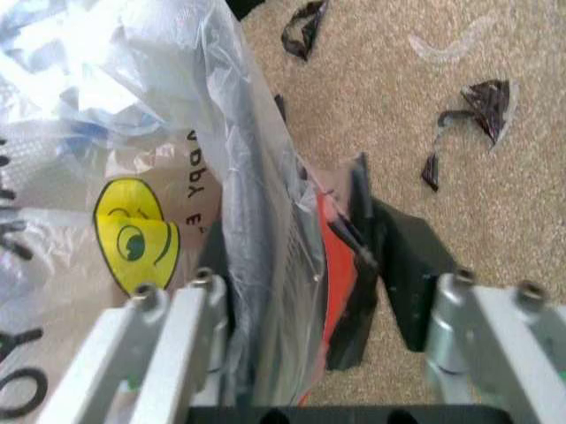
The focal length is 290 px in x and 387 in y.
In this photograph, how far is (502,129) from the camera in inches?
10.43

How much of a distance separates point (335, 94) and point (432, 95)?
0.358 ft

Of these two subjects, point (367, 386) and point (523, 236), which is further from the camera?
point (367, 386)

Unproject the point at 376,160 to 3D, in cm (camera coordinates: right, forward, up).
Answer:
(10.7, 32.2, 4.6)

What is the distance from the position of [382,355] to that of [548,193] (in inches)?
7.22

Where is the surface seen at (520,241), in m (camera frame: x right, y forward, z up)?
(0.212, 0.251, -0.018)

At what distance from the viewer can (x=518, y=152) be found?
25.9cm

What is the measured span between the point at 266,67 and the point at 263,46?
0.03 meters

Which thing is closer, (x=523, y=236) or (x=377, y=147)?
(x=523, y=236)

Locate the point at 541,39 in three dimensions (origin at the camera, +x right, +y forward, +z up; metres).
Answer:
(0.240, 0.261, 0.121)

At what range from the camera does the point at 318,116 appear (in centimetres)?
36.4

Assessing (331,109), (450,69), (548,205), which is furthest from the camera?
(331,109)

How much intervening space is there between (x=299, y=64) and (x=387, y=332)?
27.3cm

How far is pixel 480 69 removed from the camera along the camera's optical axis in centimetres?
28.2

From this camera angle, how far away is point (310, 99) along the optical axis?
373mm

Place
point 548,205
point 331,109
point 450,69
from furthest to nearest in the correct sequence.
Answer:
1. point 331,109
2. point 450,69
3. point 548,205

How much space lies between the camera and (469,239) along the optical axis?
0.27 metres

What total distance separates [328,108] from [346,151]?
0.05m

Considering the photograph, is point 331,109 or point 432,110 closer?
point 432,110

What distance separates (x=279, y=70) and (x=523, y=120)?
27.8 cm

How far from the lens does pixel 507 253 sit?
0.834 feet

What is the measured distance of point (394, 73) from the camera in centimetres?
32.3

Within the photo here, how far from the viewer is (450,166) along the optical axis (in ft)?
0.94
